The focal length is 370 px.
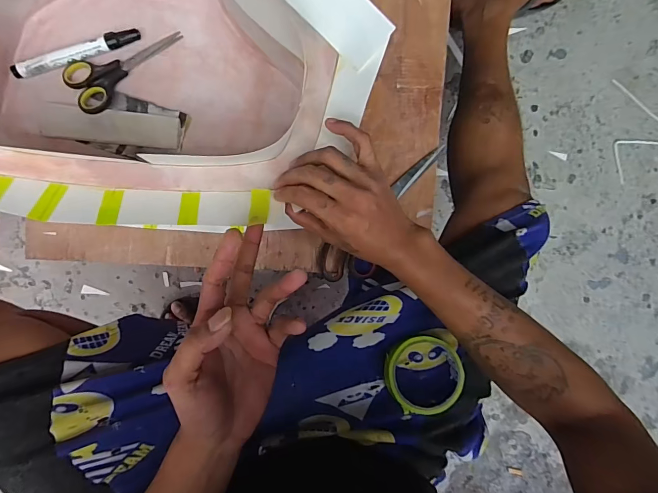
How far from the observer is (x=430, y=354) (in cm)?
46.7

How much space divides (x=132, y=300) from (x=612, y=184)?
102.0 centimetres

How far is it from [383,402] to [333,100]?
350 millimetres

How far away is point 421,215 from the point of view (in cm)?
52.6

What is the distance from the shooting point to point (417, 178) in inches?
20.53

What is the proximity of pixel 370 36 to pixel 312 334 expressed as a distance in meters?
0.320

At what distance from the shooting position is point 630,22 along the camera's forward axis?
0.804m

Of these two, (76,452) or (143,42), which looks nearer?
(76,452)

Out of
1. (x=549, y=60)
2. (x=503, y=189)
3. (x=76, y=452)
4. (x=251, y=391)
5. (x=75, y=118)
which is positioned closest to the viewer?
(x=251, y=391)

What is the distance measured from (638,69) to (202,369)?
101.5 cm

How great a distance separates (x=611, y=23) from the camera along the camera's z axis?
0.801 metres

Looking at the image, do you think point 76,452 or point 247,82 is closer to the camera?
point 76,452

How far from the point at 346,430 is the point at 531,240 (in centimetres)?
32.8

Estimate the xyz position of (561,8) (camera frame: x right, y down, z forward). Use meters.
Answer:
(0.458, -0.475, 0.780)

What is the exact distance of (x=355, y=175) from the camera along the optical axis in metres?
0.328

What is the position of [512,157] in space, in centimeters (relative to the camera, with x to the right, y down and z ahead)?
(26.2, -12.9, 56.0)

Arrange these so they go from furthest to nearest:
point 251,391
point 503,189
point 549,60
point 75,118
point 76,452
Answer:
point 549,60
point 503,189
point 75,118
point 76,452
point 251,391

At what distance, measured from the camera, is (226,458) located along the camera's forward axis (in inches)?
11.48

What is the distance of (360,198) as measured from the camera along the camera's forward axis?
317 mm

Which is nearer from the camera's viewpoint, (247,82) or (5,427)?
(5,427)

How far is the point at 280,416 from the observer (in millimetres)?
416

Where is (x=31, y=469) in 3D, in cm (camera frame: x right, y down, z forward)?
(-29.0, 21.8, 33.7)

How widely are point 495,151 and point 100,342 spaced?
22.62 inches
